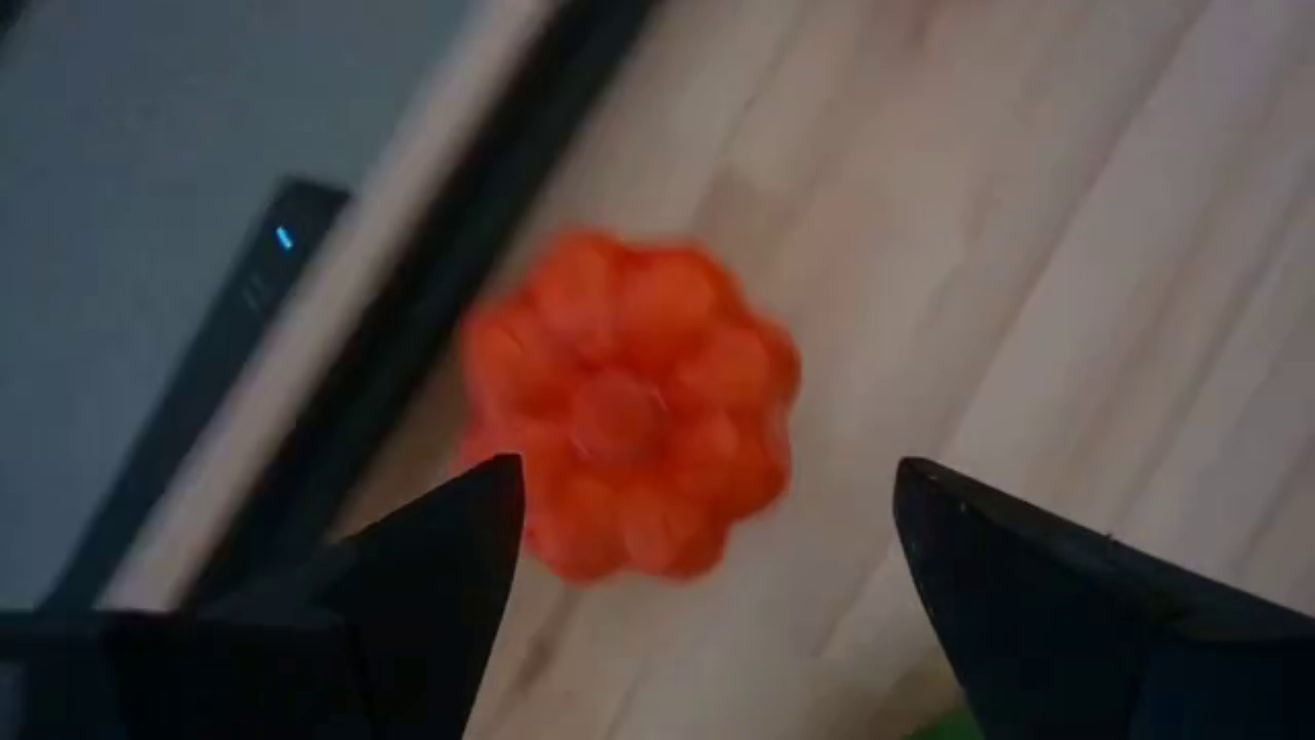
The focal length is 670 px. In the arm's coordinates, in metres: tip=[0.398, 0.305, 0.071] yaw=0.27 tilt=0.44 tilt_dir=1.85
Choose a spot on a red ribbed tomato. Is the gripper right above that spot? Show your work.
Red ribbed tomato: at (625, 401)
Where the gripper would land: (711, 481)
Offset right in the picture: about -0.018 m
Offset up in the picture: about 0.016 m
Picture right, in the arm's axes = (cos(yaw), sin(yaw)) = (cos(0.27), sin(0.27)) = (0.964, 0.267)
Picture up, in the arm's axes = (-sin(yaw), cos(yaw)) = (-0.267, 0.964)
Move = offset right * picture right + offset up * picture up = -0.018 * (0.964, 0.267) + 0.016 * (-0.267, 0.964) = (-0.022, 0.011) m
Goal = tip + move = (0.398, 0.305) + (-0.022, 0.011) = (0.376, 0.316) m
Length of the move = sqrt((-0.022)^2 + 0.011^2) = 0.025 m
Lined up (within 0.02 m)? 0.025 >= 0.02, so no
